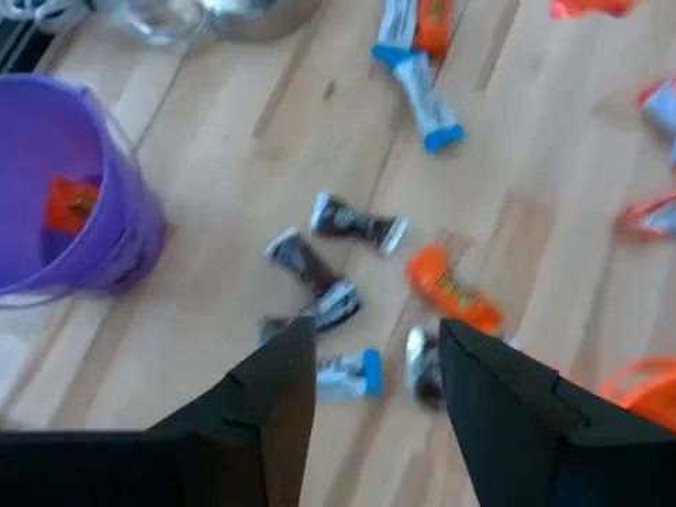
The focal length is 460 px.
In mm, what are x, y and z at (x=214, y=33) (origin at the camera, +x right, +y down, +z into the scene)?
(-116, -207, 429)

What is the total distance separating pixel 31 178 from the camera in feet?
1.20

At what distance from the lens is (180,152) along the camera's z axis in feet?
1.32

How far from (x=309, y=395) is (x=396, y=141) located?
328 mm

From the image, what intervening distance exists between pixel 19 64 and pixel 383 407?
0.45 m

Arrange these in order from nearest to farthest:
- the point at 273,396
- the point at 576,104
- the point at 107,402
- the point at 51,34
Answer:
the point at 273,396 < the point at 107,402 < the point at 576,104 < the point at 51,34

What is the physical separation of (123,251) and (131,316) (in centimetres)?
7.7

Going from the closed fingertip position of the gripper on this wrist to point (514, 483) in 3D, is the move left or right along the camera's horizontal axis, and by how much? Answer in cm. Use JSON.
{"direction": "right", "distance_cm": 1.8}

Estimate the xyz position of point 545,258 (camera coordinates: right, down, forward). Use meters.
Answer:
(0.163, 0.004, 0.357)

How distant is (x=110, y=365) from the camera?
0.36 metres

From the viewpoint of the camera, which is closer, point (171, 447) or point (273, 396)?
point (171, 447)

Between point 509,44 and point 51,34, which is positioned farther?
point 51,34

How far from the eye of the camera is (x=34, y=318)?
0.37 m

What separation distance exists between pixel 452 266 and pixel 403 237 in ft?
0.15

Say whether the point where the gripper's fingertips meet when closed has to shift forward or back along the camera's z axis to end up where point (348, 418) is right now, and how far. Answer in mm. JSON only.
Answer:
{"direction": "forward", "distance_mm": 229}

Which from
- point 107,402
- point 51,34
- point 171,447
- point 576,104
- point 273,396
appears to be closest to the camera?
point 171,447

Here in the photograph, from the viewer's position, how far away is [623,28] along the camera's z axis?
0.40 meters

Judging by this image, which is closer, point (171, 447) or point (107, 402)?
point (171, 447)

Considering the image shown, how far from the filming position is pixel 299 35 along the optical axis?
423mm

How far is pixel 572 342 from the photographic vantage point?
0.34 meters

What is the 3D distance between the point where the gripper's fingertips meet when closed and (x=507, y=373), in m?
0.04

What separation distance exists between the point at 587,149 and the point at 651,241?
88 mm

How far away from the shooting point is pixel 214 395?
68 millimetres

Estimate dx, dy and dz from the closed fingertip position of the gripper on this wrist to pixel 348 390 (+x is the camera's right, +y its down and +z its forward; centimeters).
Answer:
(-0.3, 7.8, 21.7)

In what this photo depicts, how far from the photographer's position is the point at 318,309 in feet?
1.12

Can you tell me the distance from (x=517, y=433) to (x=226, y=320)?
317 millimetres

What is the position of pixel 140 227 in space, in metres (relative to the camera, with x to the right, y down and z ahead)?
(-0.143, -0.019, 0.329)
